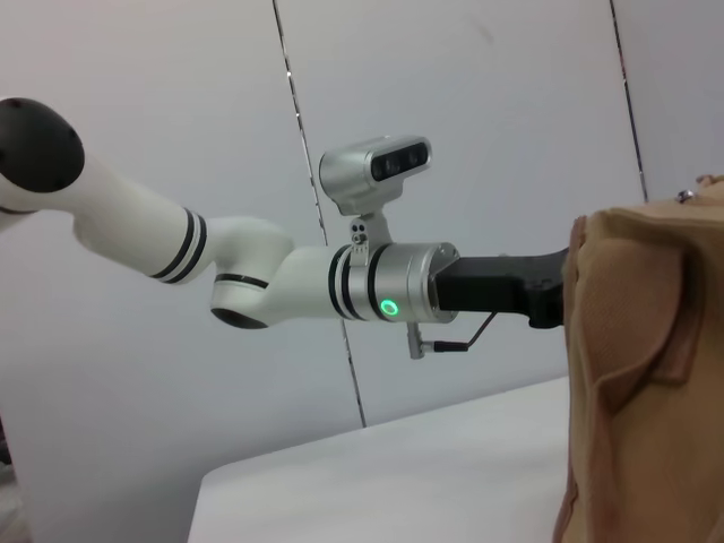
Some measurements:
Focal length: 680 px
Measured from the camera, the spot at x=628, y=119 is 0.840 m away.
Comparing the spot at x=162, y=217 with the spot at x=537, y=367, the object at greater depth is the spot at x=537, y=367.
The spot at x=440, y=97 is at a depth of 0.805 m.
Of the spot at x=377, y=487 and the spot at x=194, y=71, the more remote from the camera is the spot at x=194, y=71.
